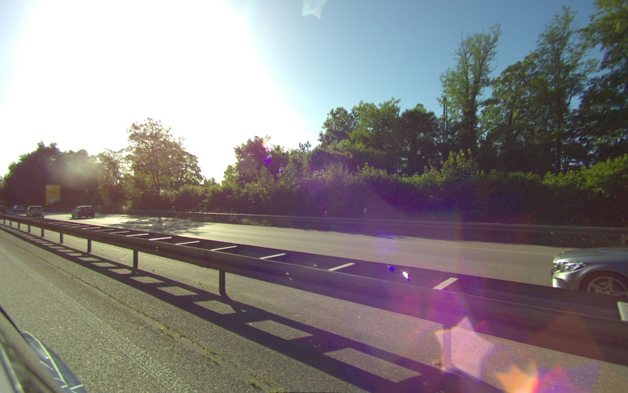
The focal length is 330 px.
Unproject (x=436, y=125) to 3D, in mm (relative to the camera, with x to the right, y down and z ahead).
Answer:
(15740, -8407, 40260)

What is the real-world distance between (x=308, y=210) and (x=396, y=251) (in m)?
13.5

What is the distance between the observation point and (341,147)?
40.7 meters

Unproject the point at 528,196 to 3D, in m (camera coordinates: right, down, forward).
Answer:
(10.40, 0.07, 15.49)

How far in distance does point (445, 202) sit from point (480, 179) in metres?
2.14

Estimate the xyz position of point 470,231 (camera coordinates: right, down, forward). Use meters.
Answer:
(7.60, 1.63, 15.33)

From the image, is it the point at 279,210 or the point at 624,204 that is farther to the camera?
the point at 279,210

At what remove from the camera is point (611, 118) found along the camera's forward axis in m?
26.5

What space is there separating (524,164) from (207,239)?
28.5 meters

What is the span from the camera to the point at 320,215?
917 inches

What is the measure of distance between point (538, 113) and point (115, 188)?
67.7 meters

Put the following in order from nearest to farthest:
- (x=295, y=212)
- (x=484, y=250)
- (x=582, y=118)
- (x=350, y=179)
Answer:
(x=484, y=250), (x=350, y=179), (x=295, y=212), (x=582, y=118)

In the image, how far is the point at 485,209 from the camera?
1636cm

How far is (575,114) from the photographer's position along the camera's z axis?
2813cm

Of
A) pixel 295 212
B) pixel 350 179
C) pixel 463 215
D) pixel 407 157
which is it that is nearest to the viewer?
pixel 463 215

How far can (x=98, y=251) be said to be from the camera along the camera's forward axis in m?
11.5

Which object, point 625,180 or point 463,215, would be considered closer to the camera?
point 625,180

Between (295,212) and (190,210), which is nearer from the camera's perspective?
(295,212)

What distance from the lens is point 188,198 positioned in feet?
129

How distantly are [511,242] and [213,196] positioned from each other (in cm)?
2792

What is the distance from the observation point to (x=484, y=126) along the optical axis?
39836 mm

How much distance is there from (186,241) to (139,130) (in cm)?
3519

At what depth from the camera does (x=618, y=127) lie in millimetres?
25804
